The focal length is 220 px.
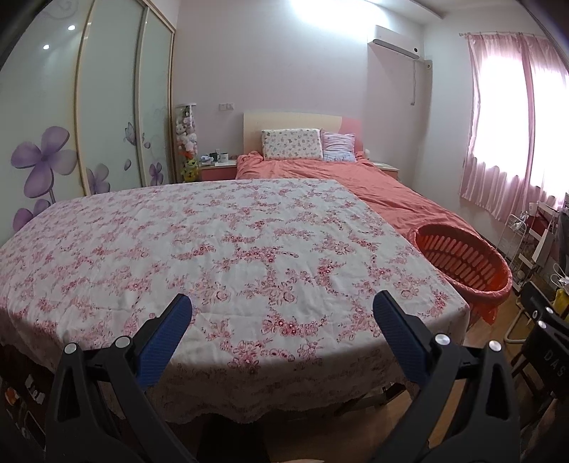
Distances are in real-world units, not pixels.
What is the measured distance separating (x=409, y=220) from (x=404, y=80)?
269.0cm

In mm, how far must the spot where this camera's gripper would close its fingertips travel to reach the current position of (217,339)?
107

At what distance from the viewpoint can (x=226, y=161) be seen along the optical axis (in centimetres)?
230.7

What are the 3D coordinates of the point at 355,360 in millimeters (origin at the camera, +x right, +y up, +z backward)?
(73, -129, -186)

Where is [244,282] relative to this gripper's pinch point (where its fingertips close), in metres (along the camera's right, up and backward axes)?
(-0.047, -0.026, -0.131)

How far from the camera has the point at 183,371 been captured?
15.7 cm

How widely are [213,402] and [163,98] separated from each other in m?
2.64

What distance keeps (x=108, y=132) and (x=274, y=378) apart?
5.471ft

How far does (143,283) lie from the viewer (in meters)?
0.24

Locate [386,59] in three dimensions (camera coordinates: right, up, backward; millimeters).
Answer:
(1437, 2402, -2084)

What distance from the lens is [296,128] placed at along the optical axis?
7.704ft

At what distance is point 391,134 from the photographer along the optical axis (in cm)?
262.9

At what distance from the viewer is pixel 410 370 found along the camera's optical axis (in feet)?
0.21

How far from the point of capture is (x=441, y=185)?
242.9 cm

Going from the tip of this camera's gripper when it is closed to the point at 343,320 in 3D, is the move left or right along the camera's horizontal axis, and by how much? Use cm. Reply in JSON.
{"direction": "right", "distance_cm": 6.3}

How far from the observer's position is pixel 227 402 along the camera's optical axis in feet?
0.62

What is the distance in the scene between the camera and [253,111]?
7.471 ft

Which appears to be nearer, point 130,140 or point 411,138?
point 130,140

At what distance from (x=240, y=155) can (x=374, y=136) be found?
70.95 inches

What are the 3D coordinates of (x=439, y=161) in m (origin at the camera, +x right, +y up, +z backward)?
(2.201, 1.005, -2.417)

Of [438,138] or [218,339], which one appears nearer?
[218,339]

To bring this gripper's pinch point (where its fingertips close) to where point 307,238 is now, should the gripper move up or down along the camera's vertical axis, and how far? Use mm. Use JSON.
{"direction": "up", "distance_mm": 25}

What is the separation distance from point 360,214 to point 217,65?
258.2cm

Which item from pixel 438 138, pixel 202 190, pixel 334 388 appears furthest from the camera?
pixel 438 138

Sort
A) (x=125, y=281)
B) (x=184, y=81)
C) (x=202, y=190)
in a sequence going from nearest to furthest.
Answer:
(x=125, y=281)
(x=202, y=190)
(x=184, y=81)

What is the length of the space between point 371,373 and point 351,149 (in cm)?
262.5
